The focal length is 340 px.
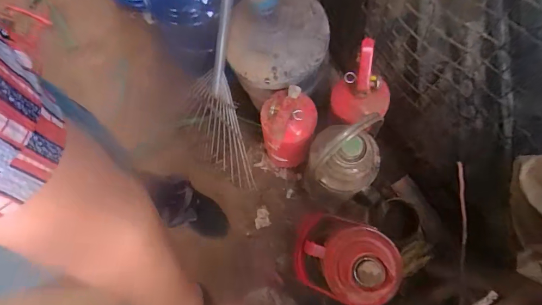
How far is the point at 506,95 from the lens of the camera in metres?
0.671

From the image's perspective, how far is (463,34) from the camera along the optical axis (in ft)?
2.169

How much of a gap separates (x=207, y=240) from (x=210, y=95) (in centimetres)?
42.3

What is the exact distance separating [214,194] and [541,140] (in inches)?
32.22

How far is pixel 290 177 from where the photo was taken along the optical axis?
103.7 cm

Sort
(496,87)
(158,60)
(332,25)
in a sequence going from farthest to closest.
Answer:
(158,60) → (332,25) → (496,87)

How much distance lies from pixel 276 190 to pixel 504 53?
64.9 centimetres

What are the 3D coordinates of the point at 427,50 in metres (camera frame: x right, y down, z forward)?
(0.340, -0.221, 0.730)

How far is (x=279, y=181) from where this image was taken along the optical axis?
1.043 meters

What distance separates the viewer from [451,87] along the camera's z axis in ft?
2.473

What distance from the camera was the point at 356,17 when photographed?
875 mm

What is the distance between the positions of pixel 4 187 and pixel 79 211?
9.5 cm

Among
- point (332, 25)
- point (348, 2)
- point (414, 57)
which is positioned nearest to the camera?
point (414, 57)

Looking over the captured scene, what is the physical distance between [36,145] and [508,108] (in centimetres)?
79.9

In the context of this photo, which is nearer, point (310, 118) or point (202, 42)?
point (310, 118)

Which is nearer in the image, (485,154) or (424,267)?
(485,154)

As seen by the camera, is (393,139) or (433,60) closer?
(433,60)

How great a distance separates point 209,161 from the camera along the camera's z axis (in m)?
1.035

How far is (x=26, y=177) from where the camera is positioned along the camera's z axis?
16.5 centimetres

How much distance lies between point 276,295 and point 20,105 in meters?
0.909

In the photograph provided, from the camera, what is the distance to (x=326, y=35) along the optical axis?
75.8 cm

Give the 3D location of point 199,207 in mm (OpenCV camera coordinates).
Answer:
(-207, 159, 977)

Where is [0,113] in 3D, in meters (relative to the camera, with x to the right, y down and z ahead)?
(-0.118, -0.017, 0.146)
